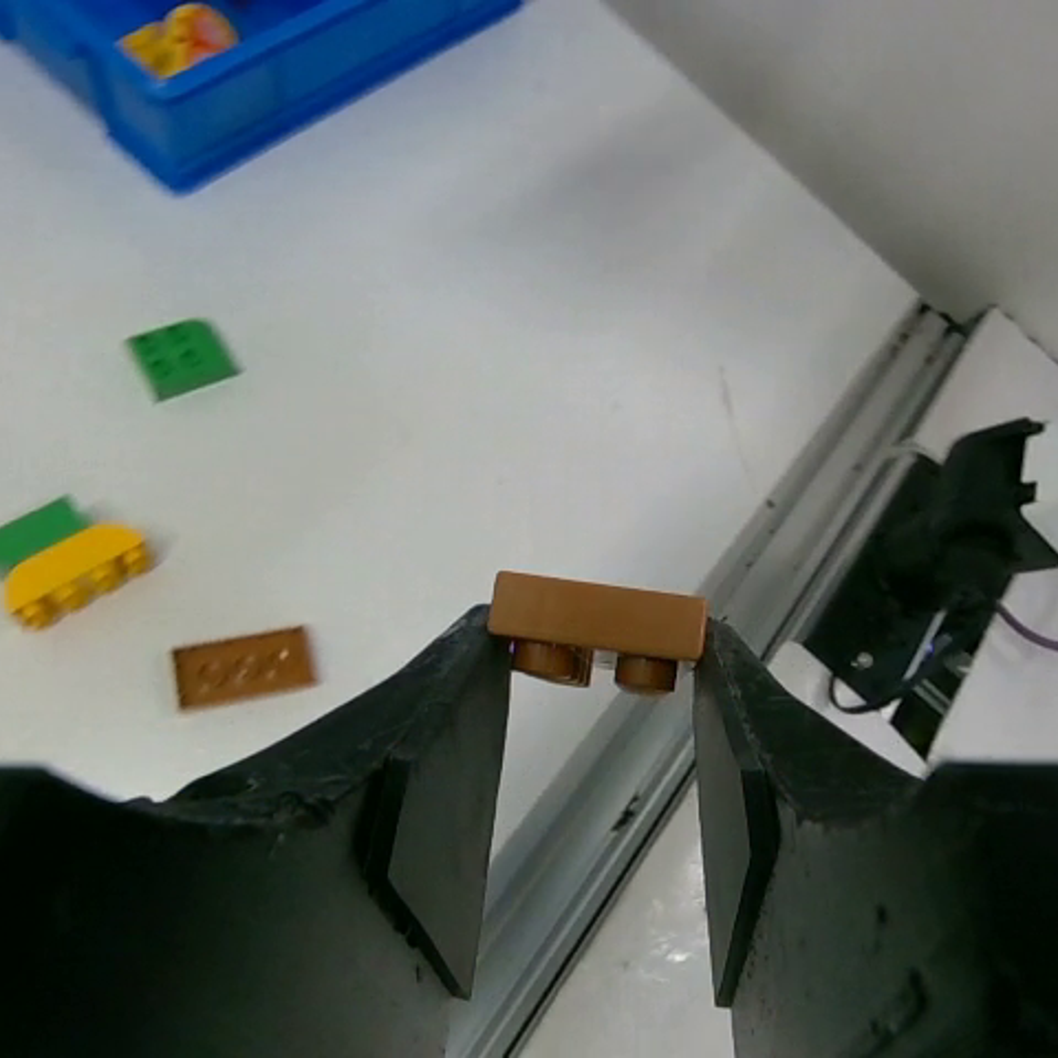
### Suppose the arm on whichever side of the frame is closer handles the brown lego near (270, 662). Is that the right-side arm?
no

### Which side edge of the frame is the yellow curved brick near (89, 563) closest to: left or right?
left

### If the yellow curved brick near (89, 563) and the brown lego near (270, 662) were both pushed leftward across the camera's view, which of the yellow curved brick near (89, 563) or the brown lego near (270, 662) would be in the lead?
the yellow curved brick

